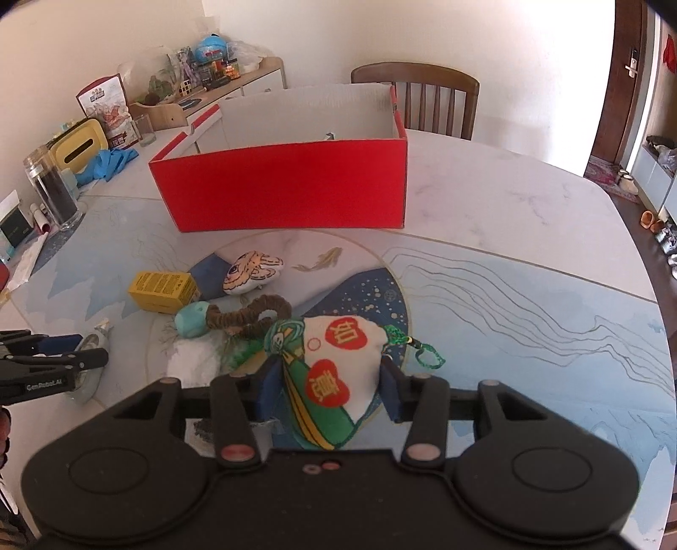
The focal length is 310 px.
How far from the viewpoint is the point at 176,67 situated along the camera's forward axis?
85.6cm

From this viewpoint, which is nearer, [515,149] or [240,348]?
[240,348]

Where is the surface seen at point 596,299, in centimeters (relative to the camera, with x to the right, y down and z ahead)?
(28.1, 1.2, 24.6)

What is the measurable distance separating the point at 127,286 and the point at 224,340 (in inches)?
7.44

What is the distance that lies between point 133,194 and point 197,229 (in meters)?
0.249

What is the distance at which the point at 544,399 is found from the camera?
19.6 centimetres

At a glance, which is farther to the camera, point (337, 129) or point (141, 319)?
point (337, 129)

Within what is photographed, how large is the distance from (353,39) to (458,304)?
1.133 metres

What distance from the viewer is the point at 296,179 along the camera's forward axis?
29.5 cm

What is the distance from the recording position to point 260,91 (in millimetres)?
993

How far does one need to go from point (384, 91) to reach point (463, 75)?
701 millimetres

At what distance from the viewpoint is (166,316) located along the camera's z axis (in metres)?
0.287

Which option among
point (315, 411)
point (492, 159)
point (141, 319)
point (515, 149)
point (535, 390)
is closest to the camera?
point (315, 411)

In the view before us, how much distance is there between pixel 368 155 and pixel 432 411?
24.5 cm

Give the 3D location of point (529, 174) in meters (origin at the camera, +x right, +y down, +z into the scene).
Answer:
(0.309, -0.178, 0.400)

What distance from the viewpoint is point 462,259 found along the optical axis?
29.9 centimetres

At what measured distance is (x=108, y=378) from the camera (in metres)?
0.244

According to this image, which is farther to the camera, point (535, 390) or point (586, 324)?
point (586, 324)

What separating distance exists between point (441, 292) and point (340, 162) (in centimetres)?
15.1

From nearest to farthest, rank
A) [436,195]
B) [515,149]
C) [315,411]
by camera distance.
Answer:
1. [315,411]
2. [436,195]
3. [515,149]

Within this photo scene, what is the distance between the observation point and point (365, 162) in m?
0.272

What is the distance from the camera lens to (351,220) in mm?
332

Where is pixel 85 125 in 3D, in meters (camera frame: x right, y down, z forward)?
(-0.644, -0.424, 0.548)
